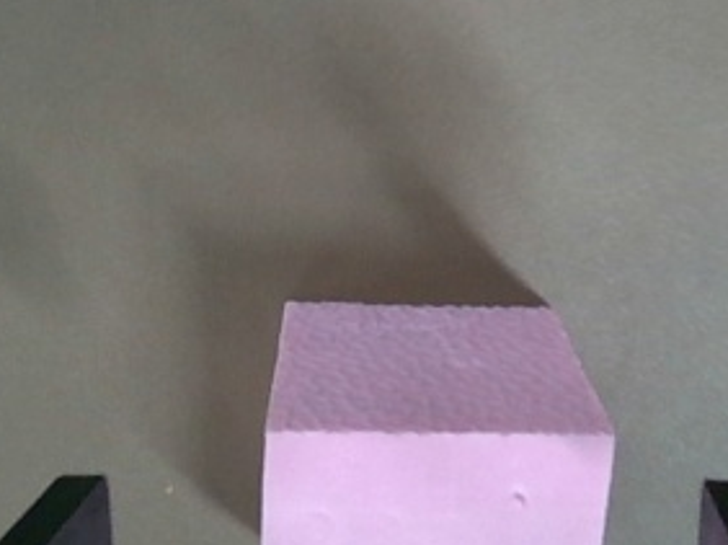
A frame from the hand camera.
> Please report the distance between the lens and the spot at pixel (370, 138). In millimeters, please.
Roughly 212 mm from the viewpoint.
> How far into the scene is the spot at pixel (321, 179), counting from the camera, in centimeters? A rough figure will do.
Approximately 22 cm.
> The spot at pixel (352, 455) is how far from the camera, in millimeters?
I'd estimate 169 mm.
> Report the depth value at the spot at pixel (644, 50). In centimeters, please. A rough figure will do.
It's roughly 21 cm from the lens.
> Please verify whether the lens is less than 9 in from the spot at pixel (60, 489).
yes
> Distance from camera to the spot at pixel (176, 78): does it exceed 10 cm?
yes
